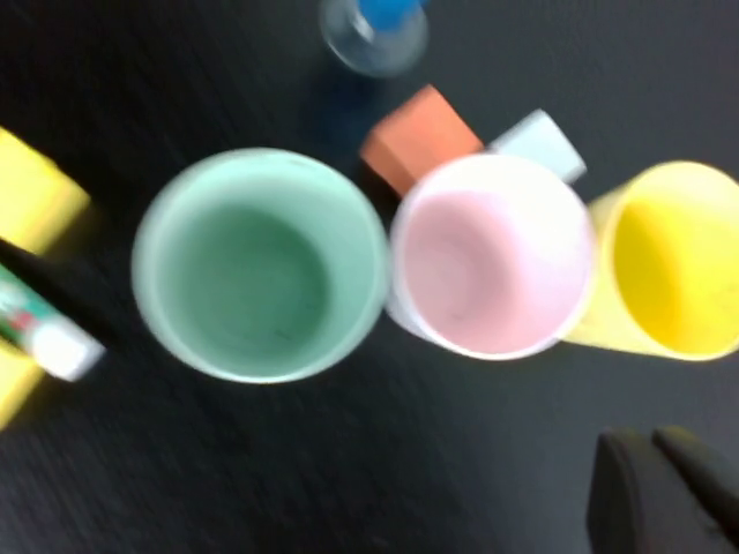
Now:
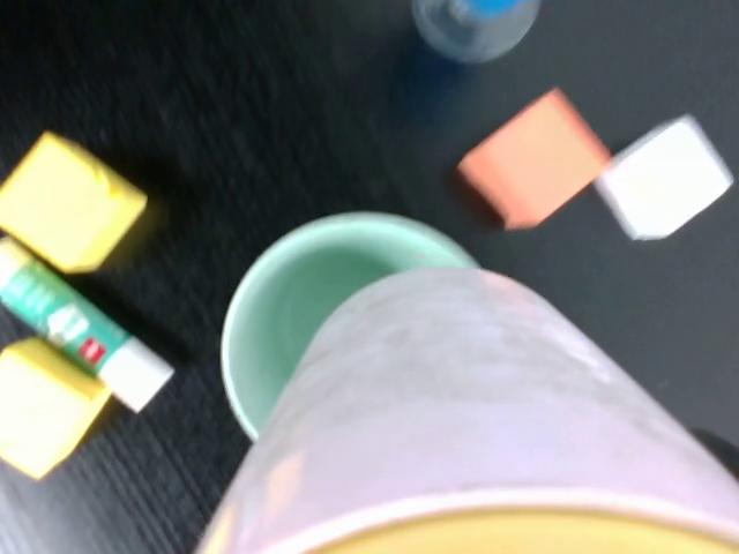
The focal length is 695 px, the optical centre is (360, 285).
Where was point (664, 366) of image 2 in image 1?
hidden
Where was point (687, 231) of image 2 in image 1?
hidden
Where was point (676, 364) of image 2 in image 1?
hidden
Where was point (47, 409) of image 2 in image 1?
out of view
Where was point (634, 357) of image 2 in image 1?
hidden
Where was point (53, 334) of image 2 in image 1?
out of view
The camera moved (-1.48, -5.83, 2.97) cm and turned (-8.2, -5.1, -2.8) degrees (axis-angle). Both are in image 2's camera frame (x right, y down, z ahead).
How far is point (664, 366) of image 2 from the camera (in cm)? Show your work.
Same point in image 1: hidden, so can't triangulate
Depth by eye ~ 31.9 cm
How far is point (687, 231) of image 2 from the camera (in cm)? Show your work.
Same point in image 1: hidden, so can't triangulate
Depth by eye ~ 31.8 cm
